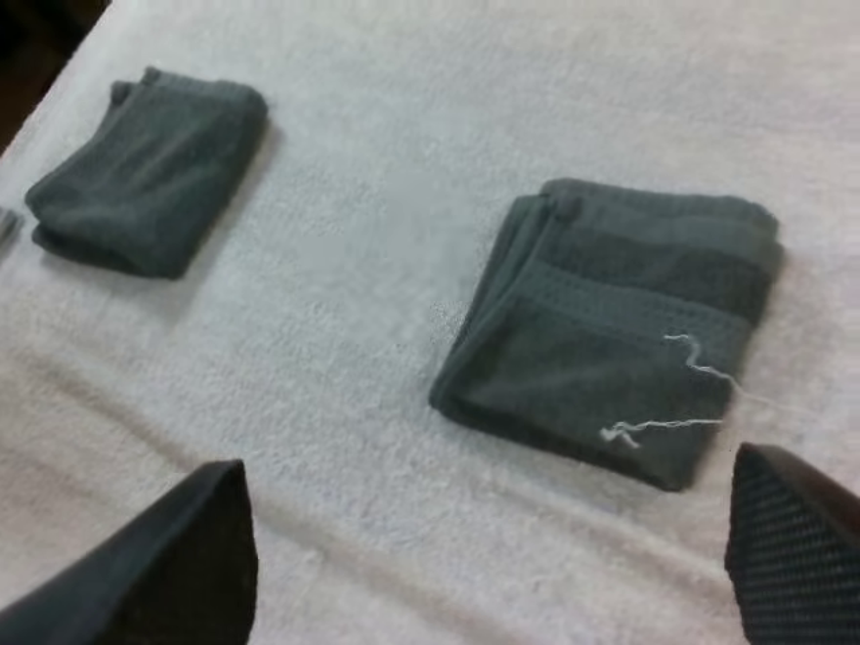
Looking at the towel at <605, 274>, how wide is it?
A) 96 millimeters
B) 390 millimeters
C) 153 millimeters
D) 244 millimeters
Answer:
C
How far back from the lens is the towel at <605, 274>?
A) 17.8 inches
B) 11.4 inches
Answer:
A
